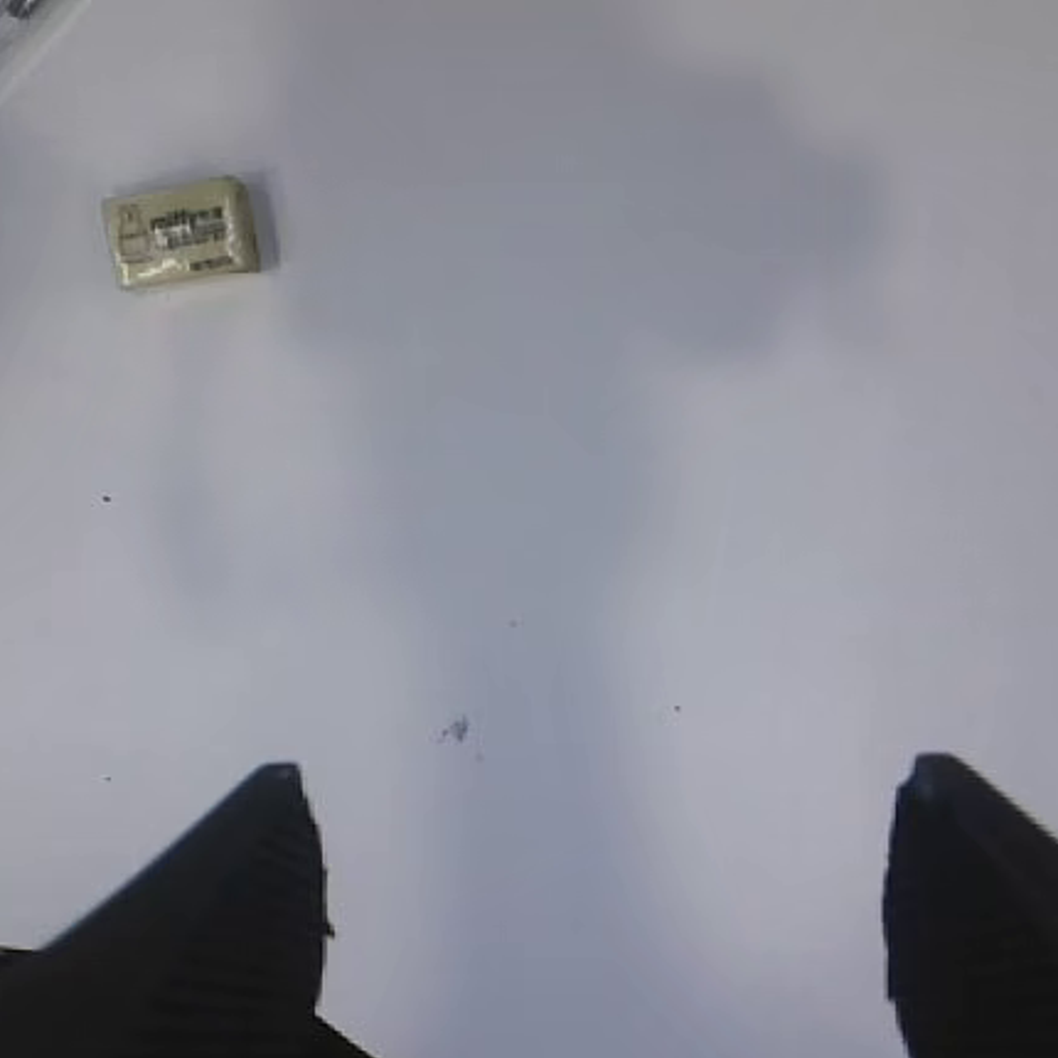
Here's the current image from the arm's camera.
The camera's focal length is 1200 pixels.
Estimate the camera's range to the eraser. 28.7 centimeters
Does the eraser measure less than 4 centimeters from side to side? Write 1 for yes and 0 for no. 1
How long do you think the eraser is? 3.5 centimeters
